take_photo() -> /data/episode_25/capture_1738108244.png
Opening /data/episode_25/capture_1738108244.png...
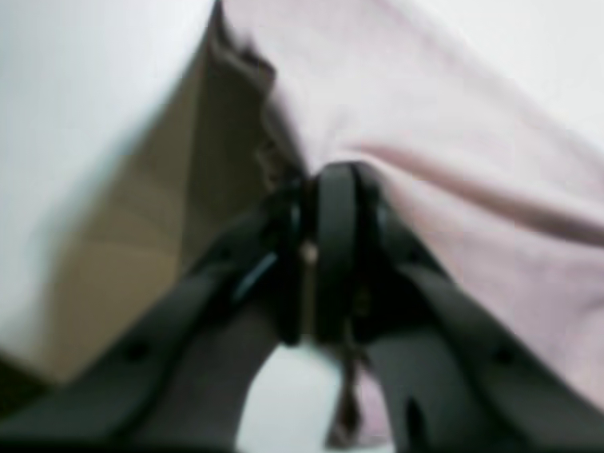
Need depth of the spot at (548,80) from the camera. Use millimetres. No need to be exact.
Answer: about 273 millimeters
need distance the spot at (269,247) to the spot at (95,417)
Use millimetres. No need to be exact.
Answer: about 45 millimeters
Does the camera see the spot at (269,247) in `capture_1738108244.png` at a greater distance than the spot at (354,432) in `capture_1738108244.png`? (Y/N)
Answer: N
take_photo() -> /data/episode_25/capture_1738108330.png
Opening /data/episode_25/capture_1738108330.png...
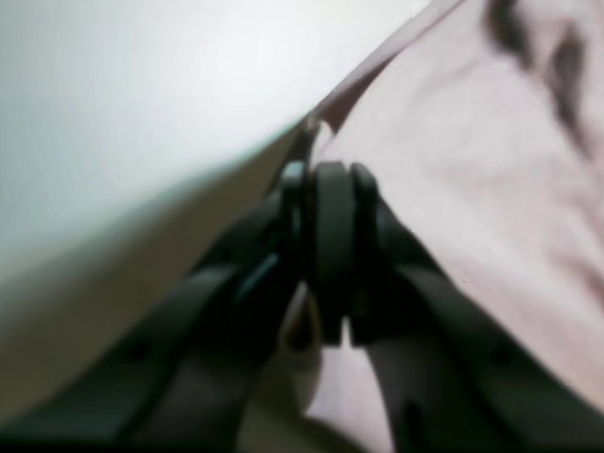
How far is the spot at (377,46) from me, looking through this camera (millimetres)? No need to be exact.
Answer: about 201 millimeters
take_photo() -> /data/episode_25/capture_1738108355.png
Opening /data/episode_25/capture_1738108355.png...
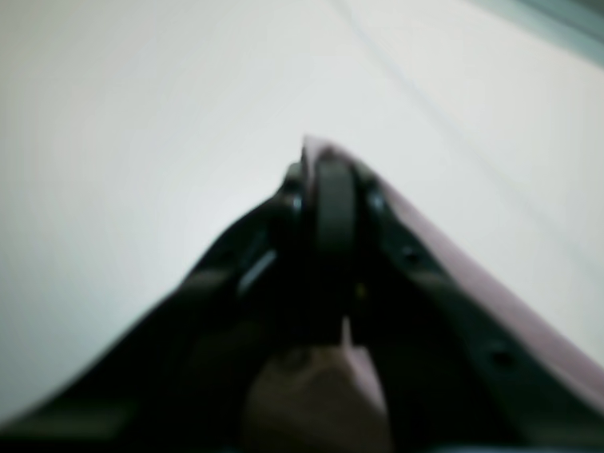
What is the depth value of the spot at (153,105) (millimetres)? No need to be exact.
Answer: about 291 millimeters
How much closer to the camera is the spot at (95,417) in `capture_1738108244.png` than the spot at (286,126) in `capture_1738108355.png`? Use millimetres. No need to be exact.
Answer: 257 millimeters
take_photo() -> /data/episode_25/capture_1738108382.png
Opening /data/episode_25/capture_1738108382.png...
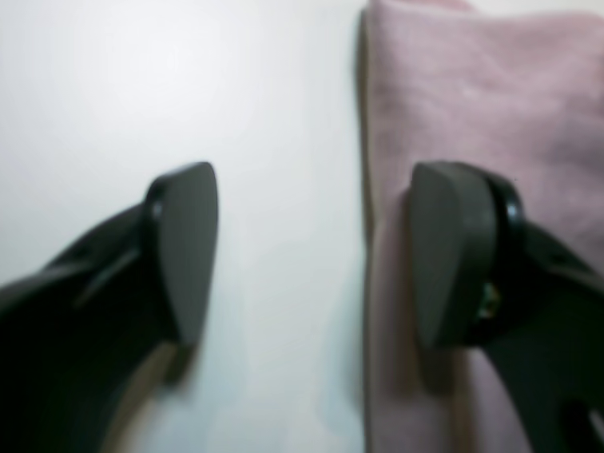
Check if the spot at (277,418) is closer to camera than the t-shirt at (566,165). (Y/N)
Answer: Y
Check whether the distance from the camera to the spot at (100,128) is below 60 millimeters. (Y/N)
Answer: N
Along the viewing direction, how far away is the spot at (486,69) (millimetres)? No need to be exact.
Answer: about 134 millimeters
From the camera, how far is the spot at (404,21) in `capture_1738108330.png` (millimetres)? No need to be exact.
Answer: about 209 millimeters
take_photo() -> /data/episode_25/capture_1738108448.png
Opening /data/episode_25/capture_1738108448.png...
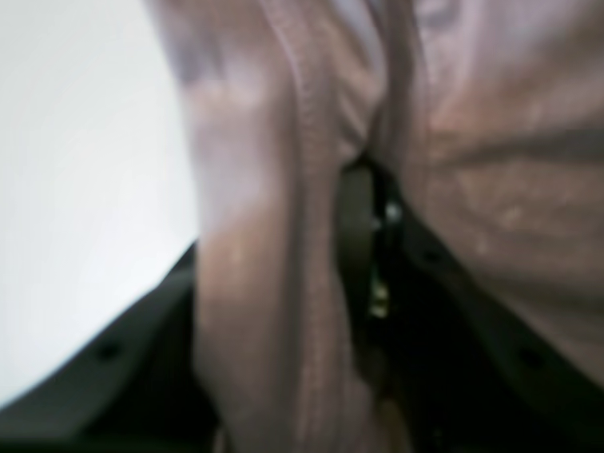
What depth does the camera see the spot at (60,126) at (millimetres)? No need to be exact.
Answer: about 137 millimeters
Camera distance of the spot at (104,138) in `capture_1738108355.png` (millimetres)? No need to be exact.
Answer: about 268 millimeters
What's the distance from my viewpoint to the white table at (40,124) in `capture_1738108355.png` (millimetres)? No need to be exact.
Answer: about 263 millimeters
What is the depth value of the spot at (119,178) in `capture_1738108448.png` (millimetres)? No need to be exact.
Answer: about 136 millimeters
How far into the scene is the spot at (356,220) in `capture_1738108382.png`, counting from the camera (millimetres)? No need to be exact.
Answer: about 132 millimeters
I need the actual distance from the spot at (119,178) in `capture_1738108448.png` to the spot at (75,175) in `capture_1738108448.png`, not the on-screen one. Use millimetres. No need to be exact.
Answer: about 15 millimeters
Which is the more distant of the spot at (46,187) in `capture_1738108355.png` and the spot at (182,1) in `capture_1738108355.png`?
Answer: the spot at (182,1) in `capture_1738108355.png`
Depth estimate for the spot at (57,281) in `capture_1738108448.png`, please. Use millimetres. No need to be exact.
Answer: about 146 millimeters
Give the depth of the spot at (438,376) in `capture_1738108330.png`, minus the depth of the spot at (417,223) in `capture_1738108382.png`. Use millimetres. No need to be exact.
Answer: -35 millimeters
